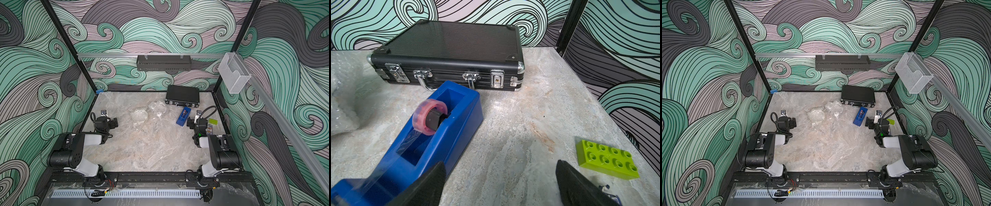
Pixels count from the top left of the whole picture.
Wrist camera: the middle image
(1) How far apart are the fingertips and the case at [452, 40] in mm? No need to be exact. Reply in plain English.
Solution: About 277mm from the case at [452, 40].
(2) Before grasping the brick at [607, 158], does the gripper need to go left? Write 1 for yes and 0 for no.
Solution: 0
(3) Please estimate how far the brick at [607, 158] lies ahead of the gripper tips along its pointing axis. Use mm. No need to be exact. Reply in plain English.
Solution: About 51mm.
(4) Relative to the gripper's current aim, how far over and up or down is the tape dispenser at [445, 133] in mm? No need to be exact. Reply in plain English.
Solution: The move is 59mm left and 1mm up.
